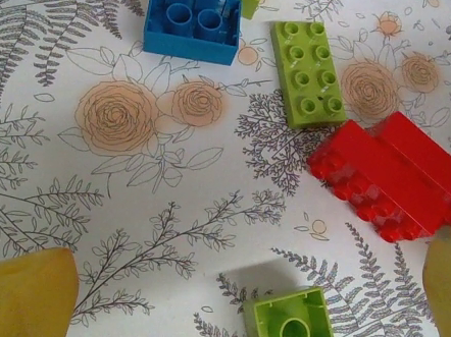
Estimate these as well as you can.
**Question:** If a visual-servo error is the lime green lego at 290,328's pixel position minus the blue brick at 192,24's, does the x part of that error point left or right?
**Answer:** Right.

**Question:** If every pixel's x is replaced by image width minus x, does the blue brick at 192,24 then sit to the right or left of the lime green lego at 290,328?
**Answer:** Right.

